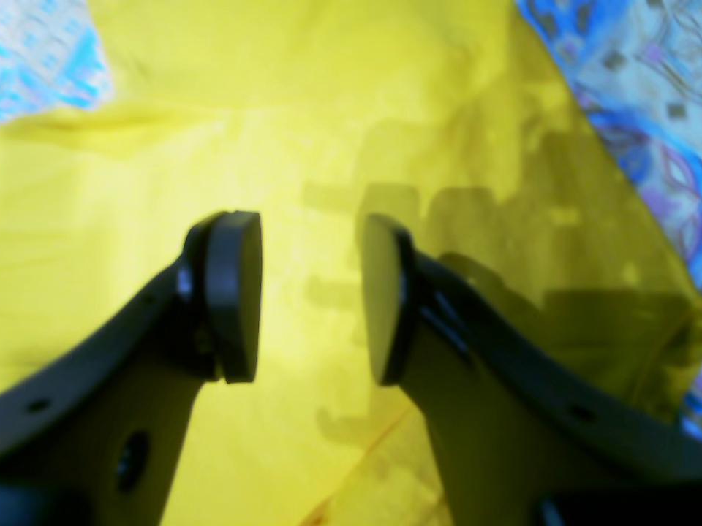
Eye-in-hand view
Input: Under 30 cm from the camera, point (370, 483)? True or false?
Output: True
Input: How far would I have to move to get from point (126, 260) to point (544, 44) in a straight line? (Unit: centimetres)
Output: ~24.8 cm
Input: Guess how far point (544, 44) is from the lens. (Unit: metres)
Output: ~0.195 m
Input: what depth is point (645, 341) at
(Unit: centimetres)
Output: ~17.8 cm
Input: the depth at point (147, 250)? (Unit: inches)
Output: ~8.9 in
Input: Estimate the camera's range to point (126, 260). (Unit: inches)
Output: ~9.0 in
